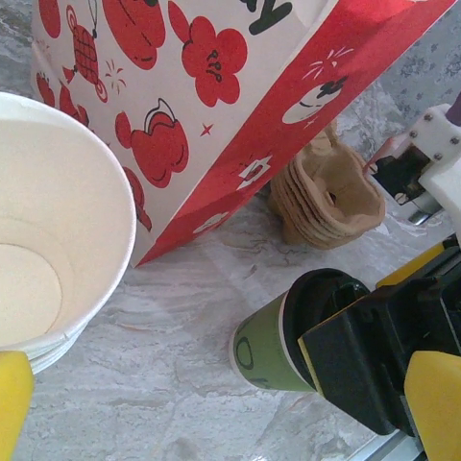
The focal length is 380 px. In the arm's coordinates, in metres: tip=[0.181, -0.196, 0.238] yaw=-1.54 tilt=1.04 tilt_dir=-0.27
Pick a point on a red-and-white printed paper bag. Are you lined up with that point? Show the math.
Red-and-white printed paper bag: pixel (205, 93)
Where the gripper would land if lowered straight down: (76, 418)
Offset right in the image ≈ 0.008 m
Offset up in the image ≈ 0.136 m
Image right, in the arm's axes = (cos(yaw), sin(yaw)) = (cos(-1.54), sin(-1.54)) = (0.031, -1.000)
Image up, in the arm's axes = (-sin(yaw), cos(yaw)) = (1.000, 0.031)
Move = offset right × image right + offset up × image up = 0.008 × (0.031, -1.000) + 0.136 × (1.000, 0.031) = (0.136, -0.004) m
New position = tip + move = (0.181, -0.196) + (0.136, -0.004) = (0.317, -0.200) m
Length of the move = √(0.136² + (-0.004)²) = 0.136 m
Lined up (within 0.02 m)? 0.136 ≥ 0.02, so no
